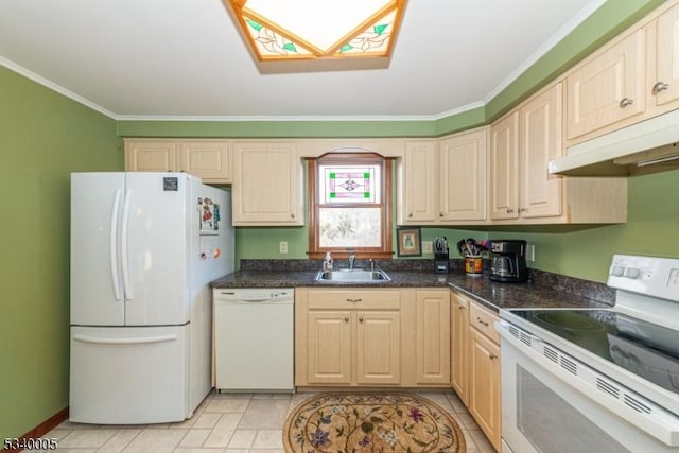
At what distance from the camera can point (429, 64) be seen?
1.74 m

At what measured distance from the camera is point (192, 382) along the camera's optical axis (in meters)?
2.02

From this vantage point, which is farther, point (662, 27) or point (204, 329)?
point (204, 329)

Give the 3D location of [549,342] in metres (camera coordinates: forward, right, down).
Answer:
(1.15, 0.84, 0.46)

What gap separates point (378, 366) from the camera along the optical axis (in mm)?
2225

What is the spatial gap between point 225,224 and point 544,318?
7.79 ft

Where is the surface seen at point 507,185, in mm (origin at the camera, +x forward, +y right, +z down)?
(2012, 1178, -290)

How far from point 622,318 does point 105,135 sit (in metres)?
3.63

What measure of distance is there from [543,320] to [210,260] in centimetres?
219

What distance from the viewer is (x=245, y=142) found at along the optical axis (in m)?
2.56

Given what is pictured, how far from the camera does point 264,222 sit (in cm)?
257

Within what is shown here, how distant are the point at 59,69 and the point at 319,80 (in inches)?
63.4

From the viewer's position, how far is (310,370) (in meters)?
2.24

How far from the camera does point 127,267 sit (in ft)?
6.13

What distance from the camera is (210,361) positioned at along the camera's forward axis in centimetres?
225

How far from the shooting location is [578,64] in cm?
143

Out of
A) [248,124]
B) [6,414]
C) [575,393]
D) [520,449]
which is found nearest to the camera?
[575,393]

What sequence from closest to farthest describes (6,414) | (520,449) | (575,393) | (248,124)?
(575,393)
(520,449)
(6,414)
(248,124)

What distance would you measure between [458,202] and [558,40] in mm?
1218

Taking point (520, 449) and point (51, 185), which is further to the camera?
point (51, 185)

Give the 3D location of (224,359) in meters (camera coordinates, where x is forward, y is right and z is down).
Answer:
(2.23, -0.90, 1.03)

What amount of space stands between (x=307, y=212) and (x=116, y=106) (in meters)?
1.77
